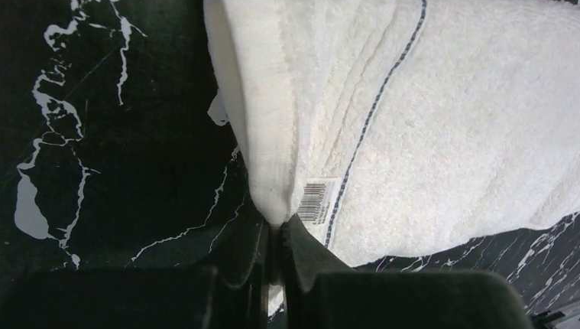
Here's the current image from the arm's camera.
> At what distance from the camera does point (238, 249) appear in m? Reply in plain English.
Looks like 0.088 m.
> What distance separates point (50, 149) from the camera in m? Reply in plain English.
Looks like 0.097 m.
> is point (153, 274) nearer to camera compared to point (240, 27)
Yes or no?
yes
> Pick the nearer of point (426, 164) and point (14, 243). Reply in plain English.
Closer: point (14, 243)
> Find the distance between point (237, 260) and the camera. Use m. Reply in plain English.
Around 0.081 m.
